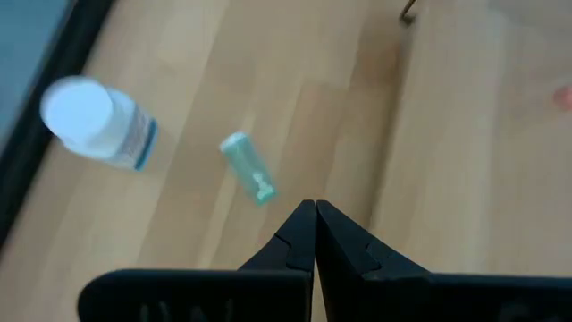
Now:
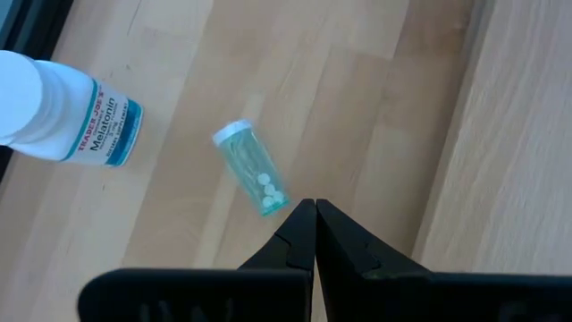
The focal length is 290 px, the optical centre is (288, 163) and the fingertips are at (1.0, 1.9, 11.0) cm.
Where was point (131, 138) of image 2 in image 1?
[149, 147]
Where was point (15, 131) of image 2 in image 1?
[85, 138]
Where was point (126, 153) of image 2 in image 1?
[145, 160]
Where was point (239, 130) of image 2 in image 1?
[239, 139]
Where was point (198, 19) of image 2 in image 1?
[203, 54]
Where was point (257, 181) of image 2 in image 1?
[253, 178]
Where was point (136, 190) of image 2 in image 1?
[152, 190]
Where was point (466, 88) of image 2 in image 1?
[398, 114]
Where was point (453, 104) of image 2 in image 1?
[392, 122]
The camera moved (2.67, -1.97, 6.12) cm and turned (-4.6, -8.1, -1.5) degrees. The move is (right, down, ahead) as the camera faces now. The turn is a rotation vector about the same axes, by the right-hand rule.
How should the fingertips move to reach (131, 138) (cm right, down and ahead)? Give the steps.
In image 1: (149, 147)
Lens distortion: small
Corrected for the turn = (149, 147) rotated by (4.6, 8.1, 1.5) degrees = (196, 122)
Shift in x = 196 - 131 = 65 px
Pixels from centre = 196 - 288 = -92 px
Depth = (focal length · move right - pixels from centre · move ahead) / shift = (290 · 2.67 - (-92) · 6.12) / 65 = (774.3 - (-563.04)) / 65 = 1337.34 / 65 = 20.6 cm
Right of the camera = (x - centre x) · depth / focal length = (131 - 288) · 20.6 / 290 = -11.2 cm
Down from the camera = (y - centre y) · depth / focal length = (138 - 163) · 20.6 / 290 = -1.8 cm
From the fingertips = (right, down, depth) - fingertips = (-11.2, -1.8, 20.6) - (1.0, 1.9, 11.0) = (-12.2, -3.7, 9.6) cm
Is that point where the fingertips would close? no
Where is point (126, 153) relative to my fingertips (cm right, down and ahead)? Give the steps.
In image 1: (145, 160)
Lens distortion: small
Corrected for the turn = (145, 160) rotated by (4.6, 8.1, 1.5) degrees = (193, 134)
Shift in x = 193 - 126 = 67 px
Pixels from centre = 193 - 288 = -95 px
Depth = (focal length · move right - pixels from centre · move ahead) / shift = (290 · 2.67 - (-95) · 6.12) / 67 = (774.3 - (-581.4)) / 67 = 1355.7 / 67 = 20.2 cm
Right of the camera = (x - centre x) · depth / focal length = (126 - 288) · 20.2 / 290 = -11.3 cm
Down from the camera = (y - centre y) · depth / focal length = (153 - 163) · 20.2 / 290 = -0.7 cm
From the fingertips = (right, down, depth) - fingertips = (-11.3, -0.7, 20.2) - (1.0, 1.9, 11.0) = (-12.3, -2.6, 9.2) cm
Is that point where the fingertips would close? no
